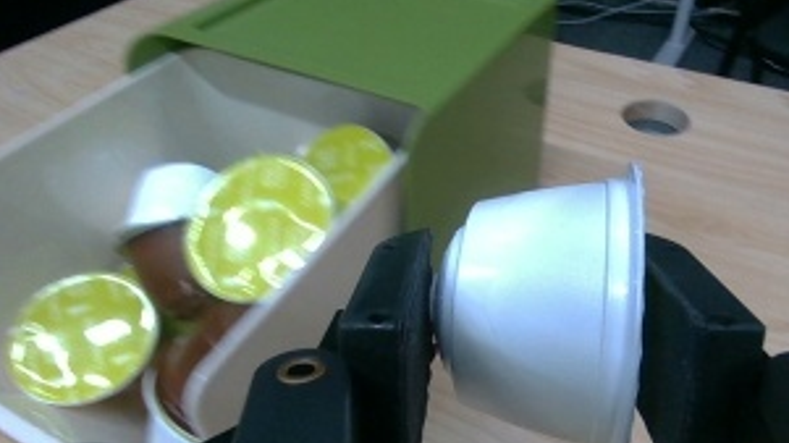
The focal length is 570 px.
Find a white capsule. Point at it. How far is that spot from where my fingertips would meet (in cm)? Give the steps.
Where the fingertips would meet: at (513, 287), depth ≈ 11.2 cm
White capsule: at (543, 313), depth ≈ 8.5 cm
Forward = object depth − fingertip depth = 8.5 − 11.2 = -2.7 cm
Right of the fingertips ≈ 0.2 cm
Down from the fingertips ≈ 0.2 cm
Distance = √(forward² + right² + down²) = √((-2.7)² + 0.2² + 0.2²) = 2.7 cm
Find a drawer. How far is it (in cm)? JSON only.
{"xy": [11, 216], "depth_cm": 21.1}
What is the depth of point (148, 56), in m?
0.240
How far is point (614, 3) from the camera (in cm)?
197.5
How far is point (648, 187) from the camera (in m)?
0.367
